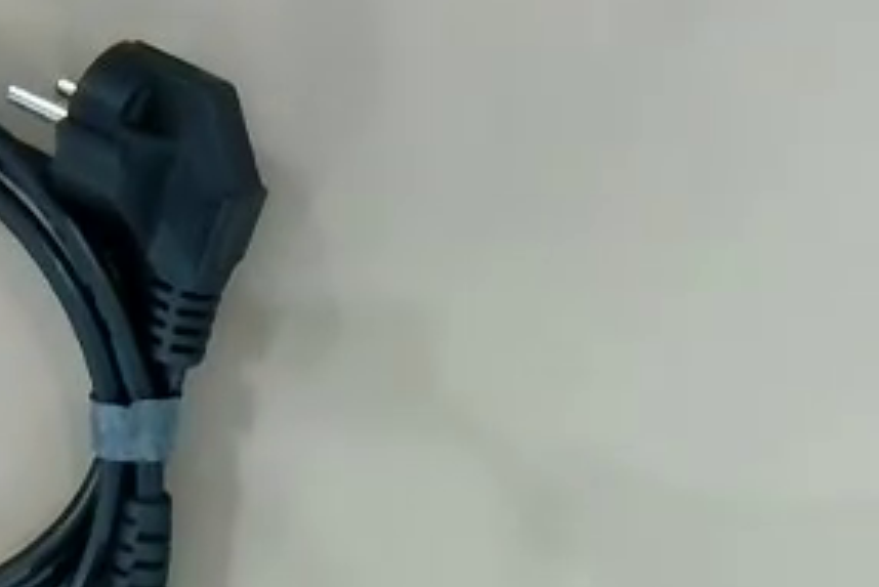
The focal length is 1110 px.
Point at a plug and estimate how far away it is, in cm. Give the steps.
Position in the image: (155, 170)
Opposite edges: (102, 55), (223, 290)
Span in the image = sqrt((223 - 102)**2 + (290 - 55)**2) = 264 px
Actual span ~ 5.4 cm
Distance = focal length * actual span / span in the image = 1110 * 5.4 / 264 = 22.7 cm
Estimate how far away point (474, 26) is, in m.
0.228
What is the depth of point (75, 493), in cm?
26.1
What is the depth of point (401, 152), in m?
0.236
